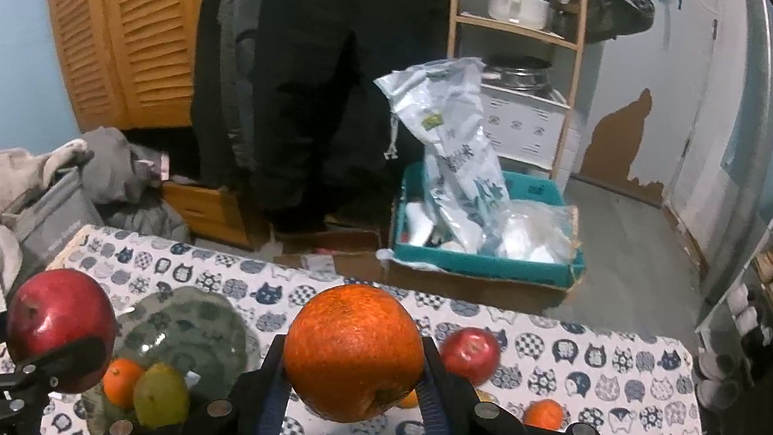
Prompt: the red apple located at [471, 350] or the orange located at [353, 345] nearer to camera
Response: orange

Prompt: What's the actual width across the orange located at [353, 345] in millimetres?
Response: 42

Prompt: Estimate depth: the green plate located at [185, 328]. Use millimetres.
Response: 427

